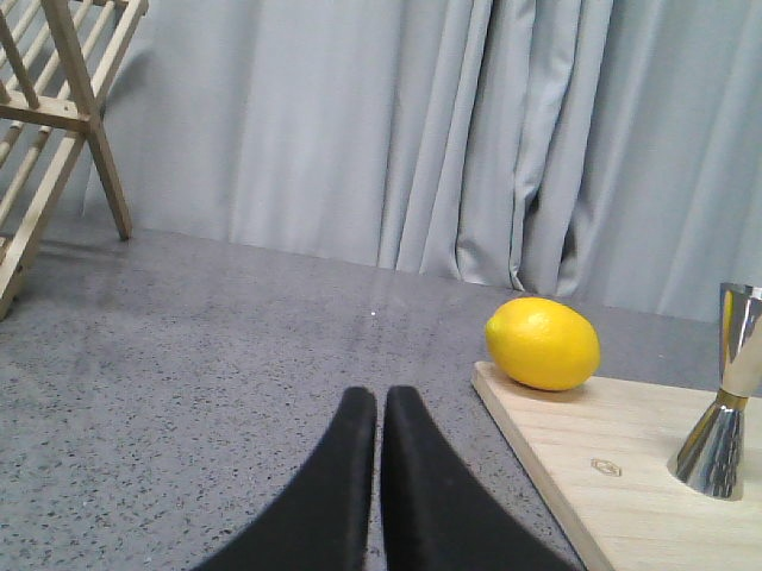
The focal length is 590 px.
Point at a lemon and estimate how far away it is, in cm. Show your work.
Location: (543, 344)
Edge pixels: (487, 322), (599, 367)
Size in the image = √((599 - 487)² + (367 - 322)²) = 121 px
Physical size ≈ 8.5 cm
Distance from the camera = focal length · physical size / size in the image = 590 · 8.5 / 121 = 41.4 cm
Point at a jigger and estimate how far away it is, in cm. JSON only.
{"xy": [723, 411], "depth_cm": 33.6}
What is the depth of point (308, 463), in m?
0.08
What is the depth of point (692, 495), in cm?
32.9
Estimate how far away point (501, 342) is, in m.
0.41
